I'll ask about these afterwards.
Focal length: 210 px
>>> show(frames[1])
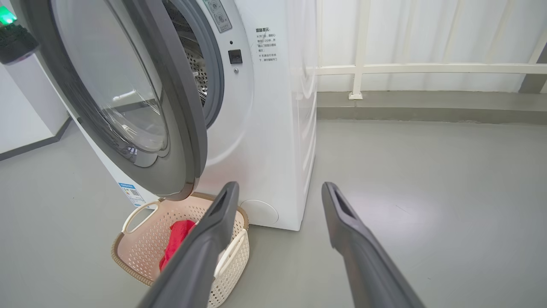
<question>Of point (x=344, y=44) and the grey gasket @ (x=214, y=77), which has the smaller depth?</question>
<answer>The grey gasket @ (x=214, y=77) is nearer the lens.</answer>
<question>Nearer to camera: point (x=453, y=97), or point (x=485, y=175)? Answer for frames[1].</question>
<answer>point (x=485, y=175)</answer>
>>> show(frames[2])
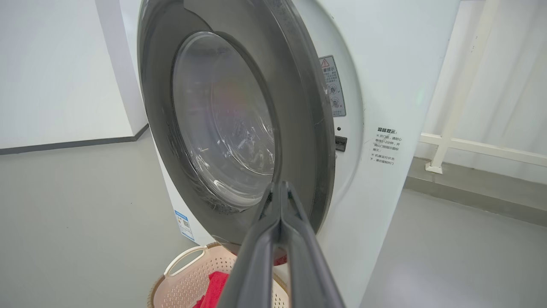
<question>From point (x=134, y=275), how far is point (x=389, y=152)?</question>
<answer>Just about 744 millimeters.</answer>
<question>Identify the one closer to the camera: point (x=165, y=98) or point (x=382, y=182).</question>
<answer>The closer one is point (x=382, y=182).</answer>
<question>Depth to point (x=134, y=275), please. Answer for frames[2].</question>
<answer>About 601 millimeters from the camera.</answer>
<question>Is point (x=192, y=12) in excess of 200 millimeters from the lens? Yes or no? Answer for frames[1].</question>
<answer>Yes.</answer>
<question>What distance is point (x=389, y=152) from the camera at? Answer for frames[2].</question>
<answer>I'd estimate 262 millimeters.</answer>
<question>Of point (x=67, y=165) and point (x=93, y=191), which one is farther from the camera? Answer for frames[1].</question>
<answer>That's point (x=67, y=165).</answer>
